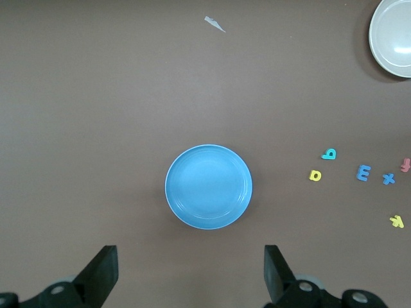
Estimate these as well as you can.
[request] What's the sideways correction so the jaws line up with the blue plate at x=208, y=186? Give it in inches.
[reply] right: 0.5 inches
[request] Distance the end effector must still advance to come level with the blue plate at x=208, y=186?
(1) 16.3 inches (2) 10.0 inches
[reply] (1)
